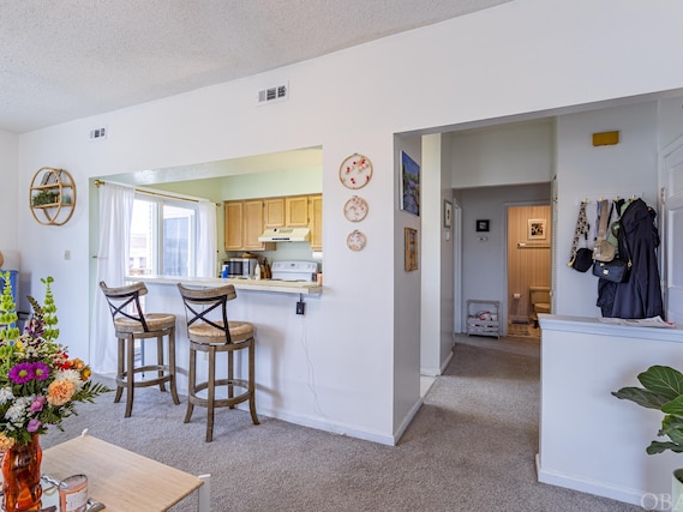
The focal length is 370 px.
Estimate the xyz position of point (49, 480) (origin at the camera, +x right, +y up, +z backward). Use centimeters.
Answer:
(-111, -85, -135)

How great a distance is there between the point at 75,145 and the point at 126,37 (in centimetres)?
215

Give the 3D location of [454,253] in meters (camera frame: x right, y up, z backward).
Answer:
(1.58, 0.03, -5.26)

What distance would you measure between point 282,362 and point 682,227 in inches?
123

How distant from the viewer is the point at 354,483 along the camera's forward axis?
211cm

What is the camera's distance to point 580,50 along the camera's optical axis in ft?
6.74

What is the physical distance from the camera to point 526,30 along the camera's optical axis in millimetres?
2166

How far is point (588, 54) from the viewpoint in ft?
6.69

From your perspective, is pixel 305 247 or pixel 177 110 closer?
pixel 177 110

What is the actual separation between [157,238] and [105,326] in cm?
148

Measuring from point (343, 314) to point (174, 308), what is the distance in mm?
1780

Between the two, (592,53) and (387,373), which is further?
(387,373)

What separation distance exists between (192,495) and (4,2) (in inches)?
119

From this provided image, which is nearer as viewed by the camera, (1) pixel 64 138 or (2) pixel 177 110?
(2) pixel 177 110

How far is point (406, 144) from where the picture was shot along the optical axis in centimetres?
275

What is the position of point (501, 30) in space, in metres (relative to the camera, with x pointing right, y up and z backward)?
(0.94, 1.34, -2.22)

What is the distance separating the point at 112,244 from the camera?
13.3 feet

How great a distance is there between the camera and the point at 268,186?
5.63 meters

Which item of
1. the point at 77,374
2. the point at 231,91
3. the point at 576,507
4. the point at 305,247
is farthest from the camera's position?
the point at 305,247

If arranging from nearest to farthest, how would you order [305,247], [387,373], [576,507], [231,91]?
[576,507]
[387,373]
[231,91]
[305,247]

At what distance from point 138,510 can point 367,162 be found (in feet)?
7.32

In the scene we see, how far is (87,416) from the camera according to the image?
9.32 ft

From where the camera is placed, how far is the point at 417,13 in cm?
228
